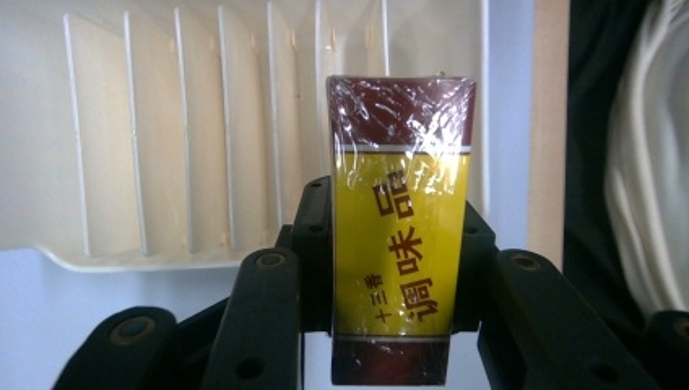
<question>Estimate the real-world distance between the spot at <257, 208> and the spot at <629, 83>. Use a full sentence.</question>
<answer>The distance separating the spot at <257, 208> and the spot at <629, 83> is roughly 29.0 cm.</answer>
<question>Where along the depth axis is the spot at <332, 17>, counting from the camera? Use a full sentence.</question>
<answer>In this image, the depth of the spot at <332, 17> is roughly 19.8 cm.</answer>
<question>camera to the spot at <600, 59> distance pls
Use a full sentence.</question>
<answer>The distance between the lens and the spot at <600, 59> is 28.9 cm.</answer>
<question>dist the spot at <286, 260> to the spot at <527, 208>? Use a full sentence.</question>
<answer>The distance separating the spot at <286, 260> and the spot at <527, 208> is roughly 21.3 cm.</answer>
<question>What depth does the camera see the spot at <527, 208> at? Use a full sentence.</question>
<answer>The estimated depth of the spot at <527, 208> from the camera is 23.9 cm.</answer>
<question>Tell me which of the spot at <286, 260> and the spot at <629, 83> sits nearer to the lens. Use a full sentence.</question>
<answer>Looking at the spot at <286, 260> and the spot at <629, 83>, the camera sits closer to the spot at <286, 260>.</answer>
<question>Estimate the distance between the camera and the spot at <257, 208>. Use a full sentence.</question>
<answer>The distance between the lens and the spot at <257, 208> is 19.2 cm.</answer>
